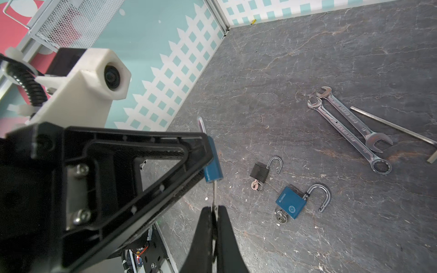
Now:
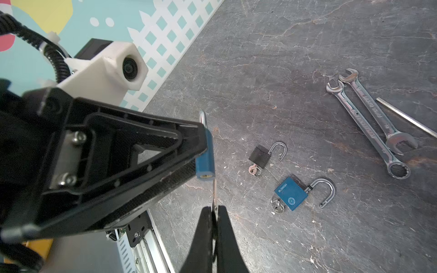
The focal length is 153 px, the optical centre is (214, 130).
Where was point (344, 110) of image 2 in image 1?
[325, 121]
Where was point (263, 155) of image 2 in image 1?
[262, 170]
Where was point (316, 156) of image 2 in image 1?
[309, 164]
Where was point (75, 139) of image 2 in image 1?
moved
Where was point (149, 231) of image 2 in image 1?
[165, 260]
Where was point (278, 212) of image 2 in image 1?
[282, 223]
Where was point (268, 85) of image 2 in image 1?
[260, 109]
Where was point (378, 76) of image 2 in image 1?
[348, 89]
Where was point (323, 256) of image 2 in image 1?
[330, 262]
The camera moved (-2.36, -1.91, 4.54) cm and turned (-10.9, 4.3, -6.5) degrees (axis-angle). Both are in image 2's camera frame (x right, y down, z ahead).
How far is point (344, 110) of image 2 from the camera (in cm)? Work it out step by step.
Match in image 1: (325, 121)
Lens distortion: small
With the camera's turn undone = (325, 121) rotated by (10.9, -4.3, 6.5) degrees = (312, 104)
Parallax in x = 312 − 344 = -32 px
Pixels from centre = 312 − 214 = 98 px
Depth = (focal length × move right − pixels from centre × move ahead) ÷ parallax = (153 × (-2.36) − 98 × 4.54) ÷ (-32) = (-361.08 − 444.92) ÷ (-32) = -806 ÷ (-32) = 25.2 cm
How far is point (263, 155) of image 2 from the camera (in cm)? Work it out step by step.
Match in image 1: (262, 170)
Lens distortion: small
With the camera's turn undone = (262, 170) rotated by (10.9, -4.3, 6.5) degrees = (245, 144)
Parallax in x = 245 − 263 = -18 px
Pixels from centre = 245 − 214 = 31 px
Depth = (focal length × move right − pixels from centre × move ahead) ÷ parallax = (153 × (-2.36) − 31 × 4.54) ÷ (-18) = (-361.08 − 140.74) ÷ (-18) = -501.82 ÷ (-18) = 27.9 cm
